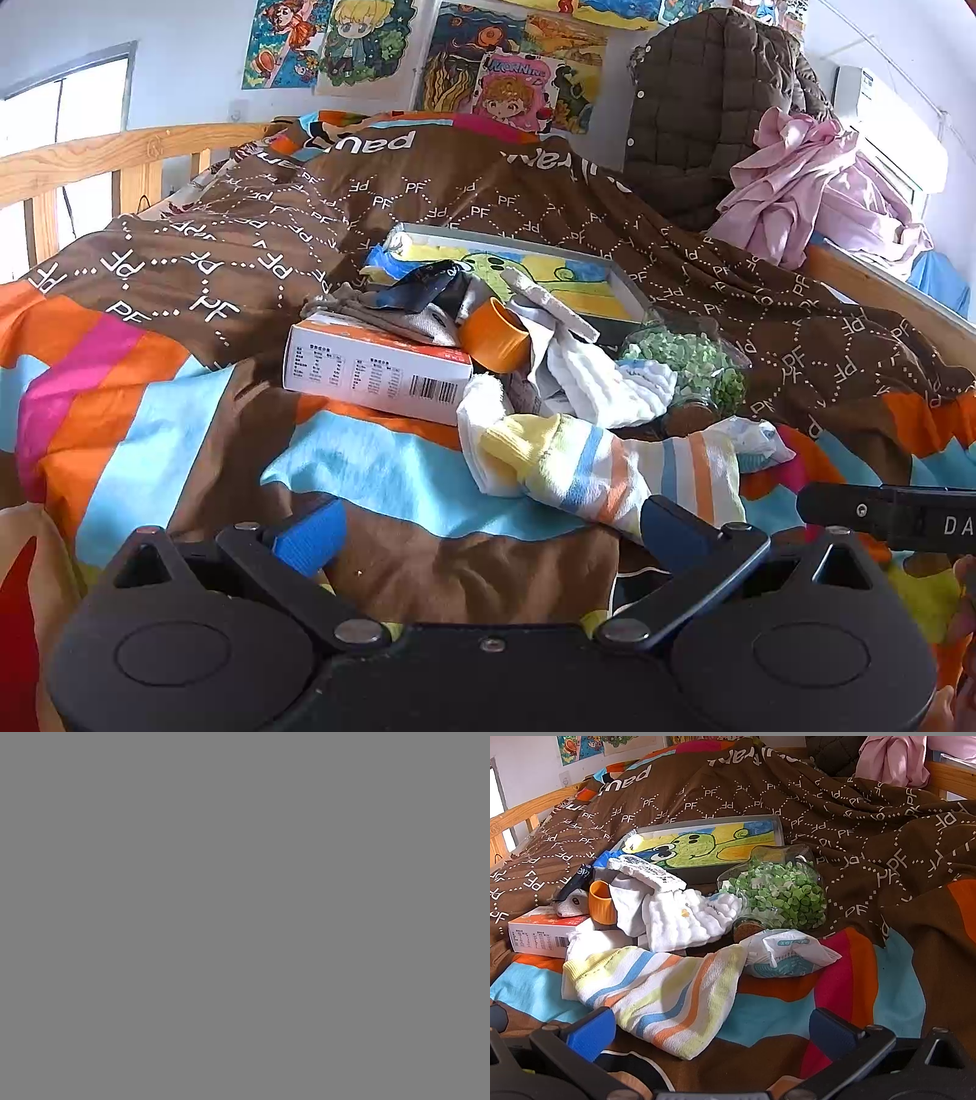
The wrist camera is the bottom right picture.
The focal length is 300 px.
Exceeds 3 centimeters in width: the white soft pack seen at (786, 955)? Yes.
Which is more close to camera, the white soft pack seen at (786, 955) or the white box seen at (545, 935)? The white soft pack.
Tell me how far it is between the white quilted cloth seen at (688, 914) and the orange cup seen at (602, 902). 10.2 centimeters.
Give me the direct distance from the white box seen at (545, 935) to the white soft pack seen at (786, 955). 28.9 centimeters.
